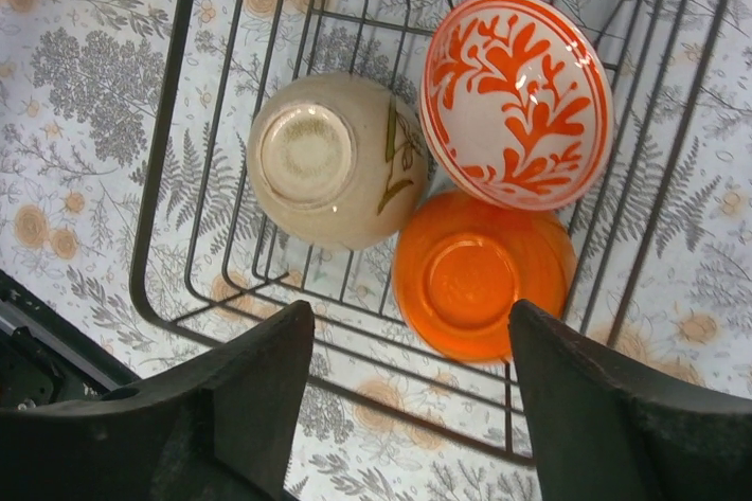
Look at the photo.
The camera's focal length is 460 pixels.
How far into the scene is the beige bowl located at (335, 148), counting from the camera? 25.0 centimetres
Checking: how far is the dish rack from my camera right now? 33.5 centimetres
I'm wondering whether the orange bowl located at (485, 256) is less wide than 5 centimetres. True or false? false
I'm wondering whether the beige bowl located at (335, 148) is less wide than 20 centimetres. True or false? true
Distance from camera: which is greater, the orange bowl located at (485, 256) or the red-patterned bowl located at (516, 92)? the red-patterned bowl
